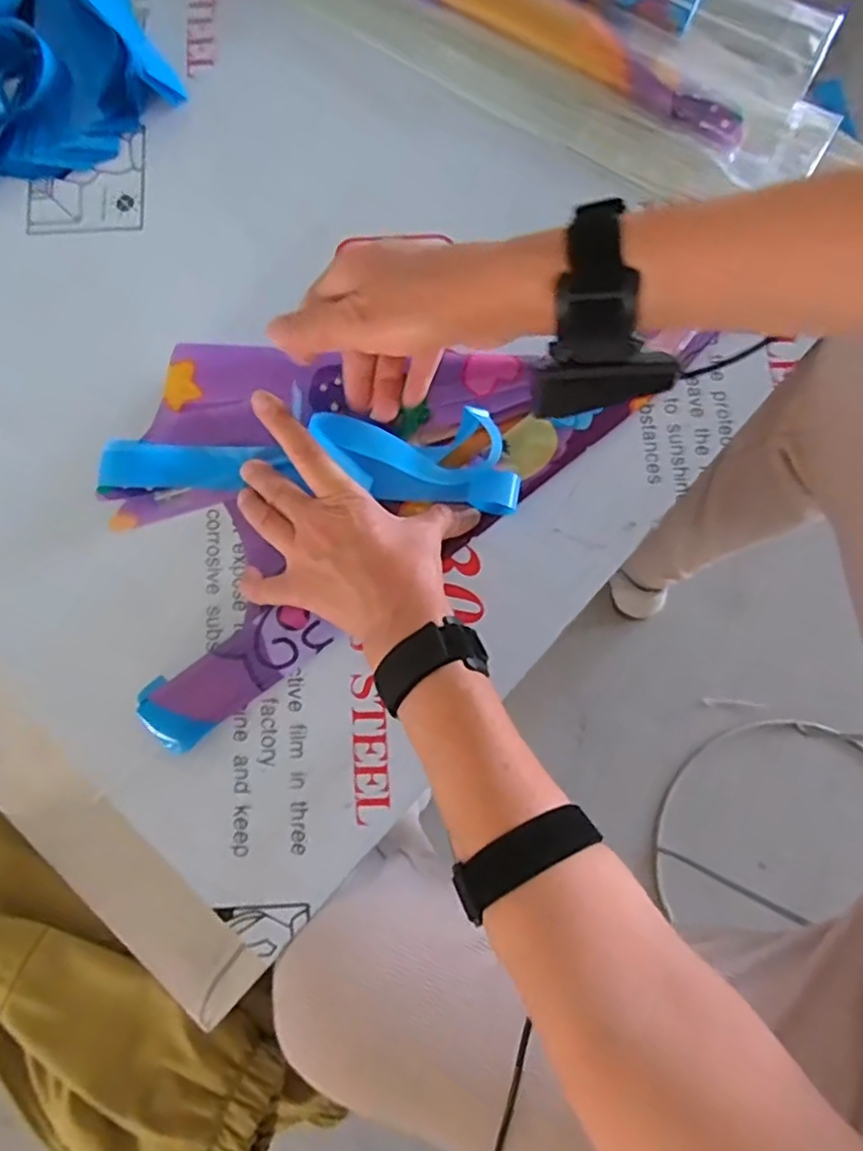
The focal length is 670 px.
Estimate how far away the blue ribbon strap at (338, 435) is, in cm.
46.5
